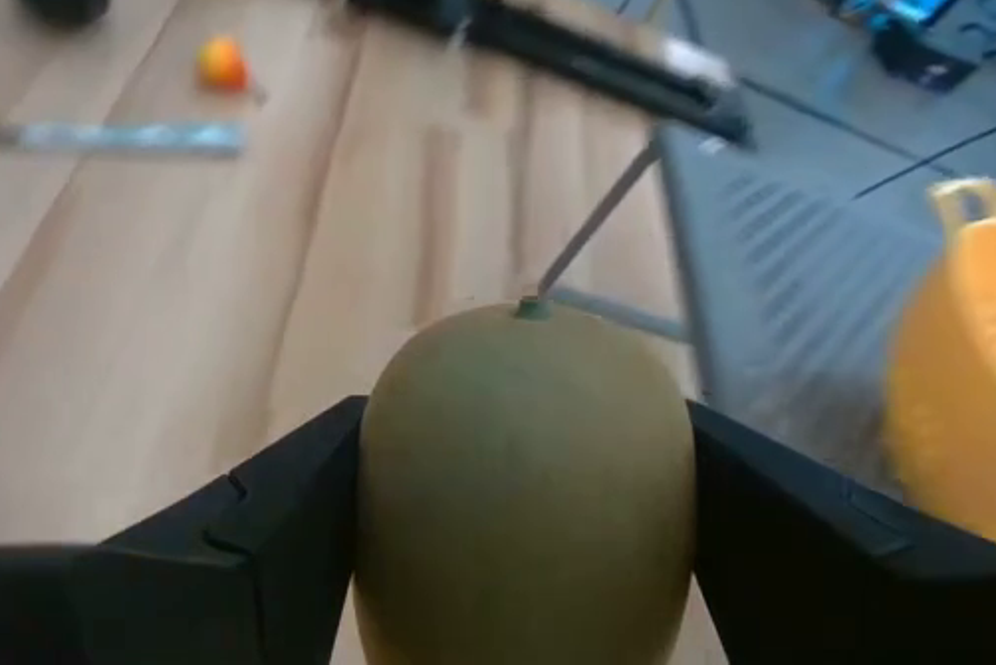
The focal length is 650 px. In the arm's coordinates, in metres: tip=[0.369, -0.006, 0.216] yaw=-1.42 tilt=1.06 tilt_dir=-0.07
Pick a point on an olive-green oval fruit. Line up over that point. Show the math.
Olive-green oval fruit: at (524, 548)
Going straight down, the gripper lands at: (530, 420)
Offset right in the picture ≈ -0.010 m
Offset up in the picture ≈ -0.028 m
Picture right, in the arm's axes = (cos(yaw), sin(yaw)) = (cos(-1.42), sin(-1.42)) = (0.150, -0.989)
Picture up, in the arm's axes = (-sin(yaw), cos(yaw)) = (0.989, 0.150)
Move = offset right * picture right + offset up * picture up = -0.010 * (0.150, -0.989) + (-0.028) * (0.989, 0.150) = (-0.029, 0.006) m
New position = tip + move = (0.369, -0.006) + (-0.029, 0.006) = (0.340, 0.000) m
Length of the move = sqrt((-0.029)^2 + 0.006^2) = 0.030 m
Lined up before the move (within 0.02 m)? 0.030 >= 0.02, so no
